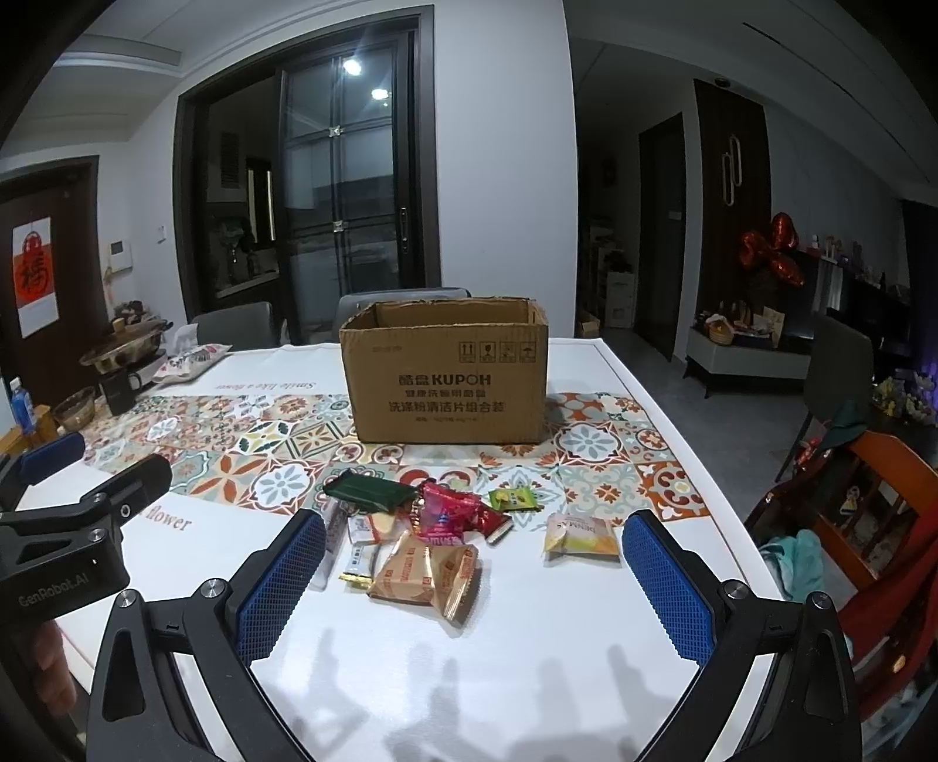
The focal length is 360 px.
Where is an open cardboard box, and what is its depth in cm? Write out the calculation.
Position in the image: (449, 376)
Edges: (343, 371), (547, 371)
Size in the image = 547 - 343 = 204 px
Real size ≈ 23.2 cm
Distance from the camera = focal length · real size / size in the image = 360 · 23.2 / 204 = 40.9 cm
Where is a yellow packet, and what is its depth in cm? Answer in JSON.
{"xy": [581, 535], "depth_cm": 27.5}
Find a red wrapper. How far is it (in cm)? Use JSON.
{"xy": [455, 513], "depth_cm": 29.6}
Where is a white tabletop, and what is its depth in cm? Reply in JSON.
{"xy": [528, 657], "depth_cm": 20.4}
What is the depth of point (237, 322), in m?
0.95
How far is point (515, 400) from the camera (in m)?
0.41
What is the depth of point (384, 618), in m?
0.23
